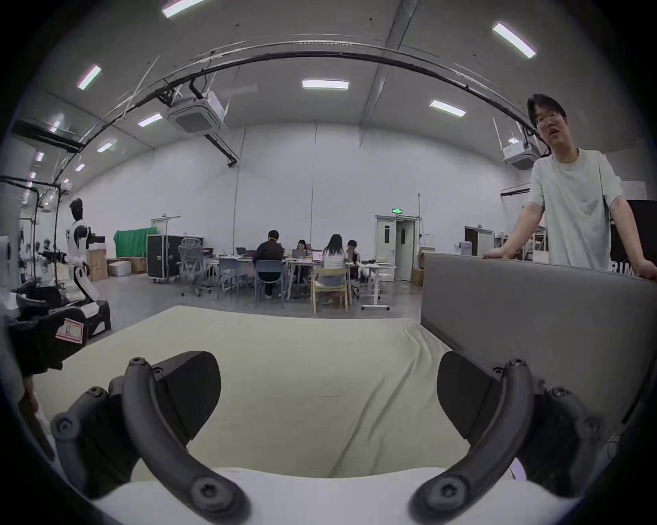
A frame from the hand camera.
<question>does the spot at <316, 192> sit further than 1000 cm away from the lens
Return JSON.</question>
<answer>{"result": false}</answer>
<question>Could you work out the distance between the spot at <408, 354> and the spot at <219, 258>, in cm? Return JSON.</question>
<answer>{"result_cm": 344.8}</answer>
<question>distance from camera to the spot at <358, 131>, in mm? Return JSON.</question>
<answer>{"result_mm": 5866}</answer>
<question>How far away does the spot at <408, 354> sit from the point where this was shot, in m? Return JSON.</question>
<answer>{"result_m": 0.856}</answer>
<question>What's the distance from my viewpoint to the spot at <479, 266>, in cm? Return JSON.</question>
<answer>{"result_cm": 72.9}</answer>
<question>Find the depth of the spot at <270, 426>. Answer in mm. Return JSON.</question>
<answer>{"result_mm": 423}</answer>
